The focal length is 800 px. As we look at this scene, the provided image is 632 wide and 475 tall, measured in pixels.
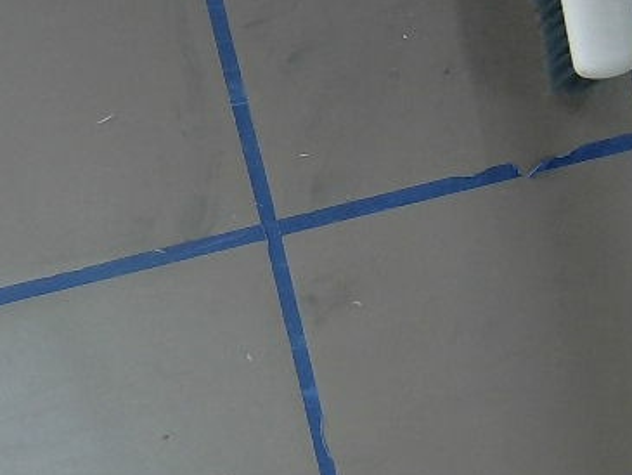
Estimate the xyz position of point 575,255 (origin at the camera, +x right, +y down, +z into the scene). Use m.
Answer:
(0.158, 0.012, 0.503)

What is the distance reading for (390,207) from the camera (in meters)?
0.492

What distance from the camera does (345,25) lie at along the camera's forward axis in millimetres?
484

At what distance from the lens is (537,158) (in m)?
0.498

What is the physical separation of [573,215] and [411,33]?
147mm

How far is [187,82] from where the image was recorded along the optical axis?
18.79 inches

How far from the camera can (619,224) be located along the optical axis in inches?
19.86

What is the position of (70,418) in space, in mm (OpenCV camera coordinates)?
(-151, 111, 481)

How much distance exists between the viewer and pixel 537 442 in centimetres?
50.8

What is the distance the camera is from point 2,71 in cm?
46.8

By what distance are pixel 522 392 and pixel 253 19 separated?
0.916 ft

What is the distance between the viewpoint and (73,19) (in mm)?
470

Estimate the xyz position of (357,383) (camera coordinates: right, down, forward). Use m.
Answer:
(0.026, 0.091, 0.496)

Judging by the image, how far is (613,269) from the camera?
1.659ft

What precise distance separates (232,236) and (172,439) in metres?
0.131

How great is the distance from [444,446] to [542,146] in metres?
0.193

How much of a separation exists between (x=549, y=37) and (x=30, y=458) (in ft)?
1.324

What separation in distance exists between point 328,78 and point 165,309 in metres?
0.169
